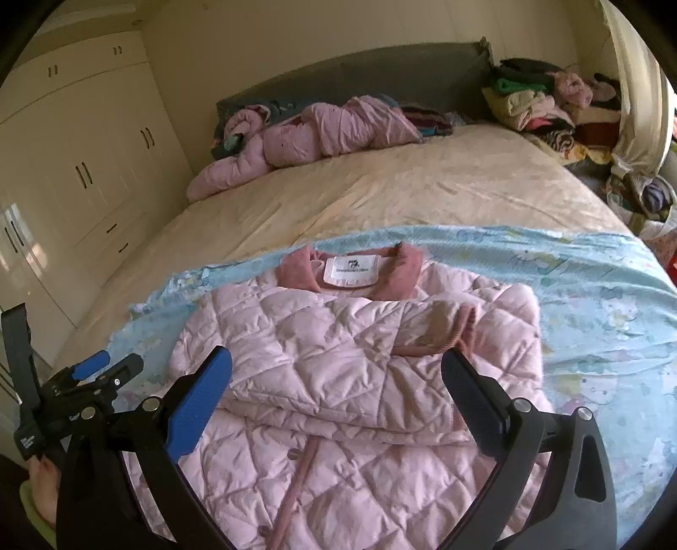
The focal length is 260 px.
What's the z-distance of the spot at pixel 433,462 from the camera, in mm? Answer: approx. 184 mm
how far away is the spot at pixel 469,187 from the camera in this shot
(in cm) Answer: approx. 62.8 cm
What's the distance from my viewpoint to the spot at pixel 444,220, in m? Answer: approx. 0.528 m
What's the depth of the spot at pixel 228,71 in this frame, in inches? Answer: approx. 61.9 in
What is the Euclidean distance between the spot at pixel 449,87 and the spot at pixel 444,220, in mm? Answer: approx. 1440 mm
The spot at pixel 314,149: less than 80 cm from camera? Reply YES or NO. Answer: NO
